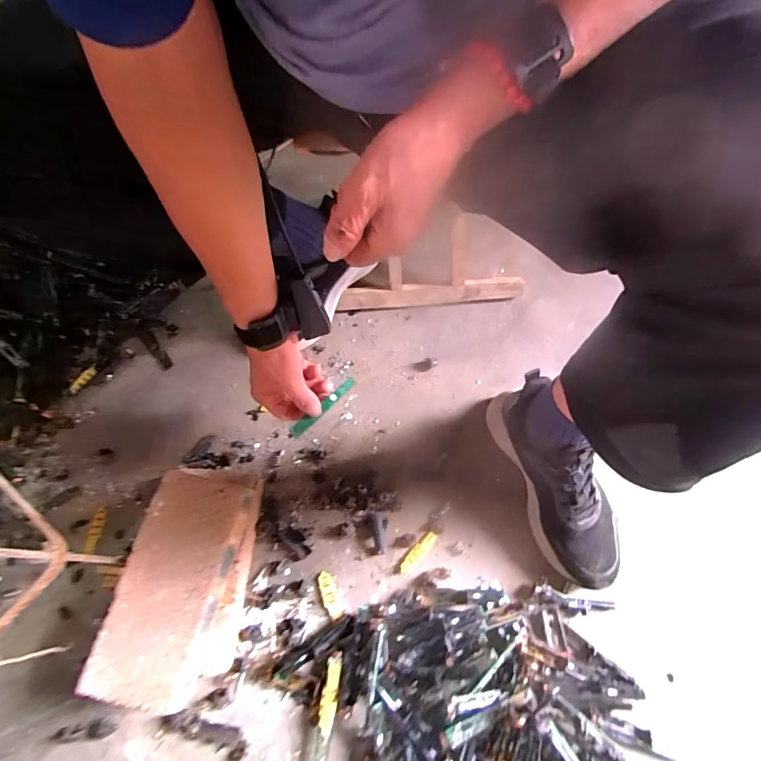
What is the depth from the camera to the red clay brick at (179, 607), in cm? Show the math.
Edge pixels: (234, 471), (139, 711)
Physical size across the view: about 30.9 cm
Size in pixels = sqrt((234 - 139)^2 + (711 - 471)^2) = 258 px
Focal length: about 430 px
Distance = focal length * physical size / size in pixels = 430 * 30.9 / 258 = 51.5 cm
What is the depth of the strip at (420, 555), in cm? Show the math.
Edge pixels: (433, 532), (401, 574)
Physical size across the view: about 6.9 cm
Size in pixels = sqrt((433 - 401)^2 + (574 - 532)^2) = 53 px
Distance = focal length * physical size / size in pixels = 430 * 6.9 / 53 = 56.0 cm
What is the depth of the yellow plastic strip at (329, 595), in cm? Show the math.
Edge pixels: (323, 571), (335, 619)
Physical size across the view: about 6.3 cm
Size in pixels = sqrt((335 - 323)^2 + (619 - 571)^2) = 49 px
Distance = focal length * physical size / size in pixels = 430 * 6.3 / 49 = 55.3 cm
